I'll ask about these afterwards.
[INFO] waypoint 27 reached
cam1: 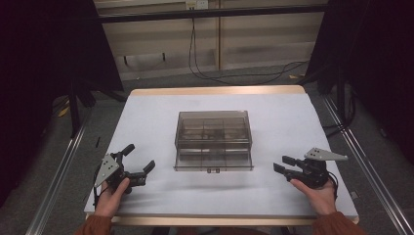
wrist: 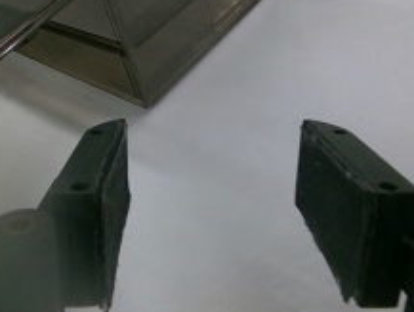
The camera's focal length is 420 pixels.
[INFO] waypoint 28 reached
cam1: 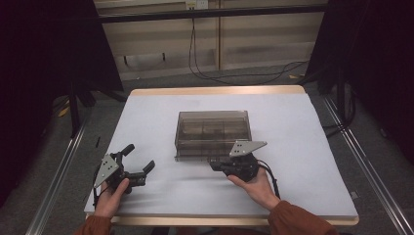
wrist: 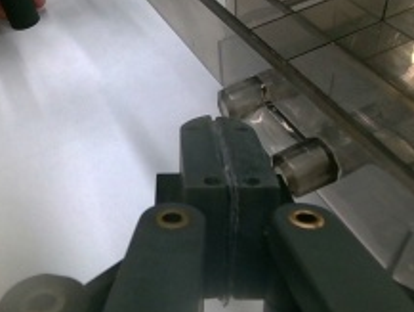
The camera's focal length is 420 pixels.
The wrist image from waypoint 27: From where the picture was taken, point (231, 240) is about 0.155 m away.
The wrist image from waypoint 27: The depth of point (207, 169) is 0.177 m.
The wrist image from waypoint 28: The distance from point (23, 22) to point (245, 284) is 0.304 m.
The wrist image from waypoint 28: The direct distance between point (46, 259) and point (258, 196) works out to 0.136 m.
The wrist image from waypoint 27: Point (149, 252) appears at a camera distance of 0.157 m.
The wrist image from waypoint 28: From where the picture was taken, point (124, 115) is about 0.237 m away.
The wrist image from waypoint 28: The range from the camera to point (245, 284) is 0.081 m.
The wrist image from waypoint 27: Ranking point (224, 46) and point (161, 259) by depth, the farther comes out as point (224, 46).
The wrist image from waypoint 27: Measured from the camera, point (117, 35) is 0.172 m away.
